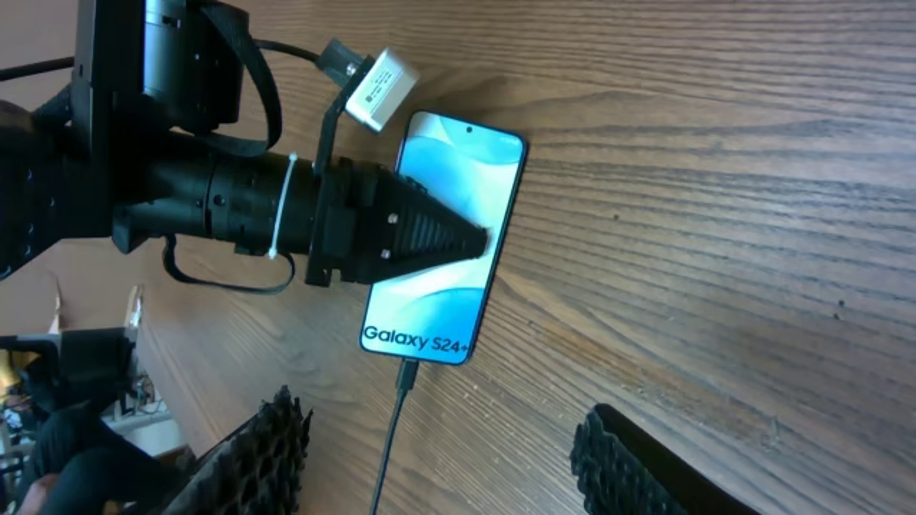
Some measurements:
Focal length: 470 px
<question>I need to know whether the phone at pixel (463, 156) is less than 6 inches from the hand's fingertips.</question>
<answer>No.</answer>
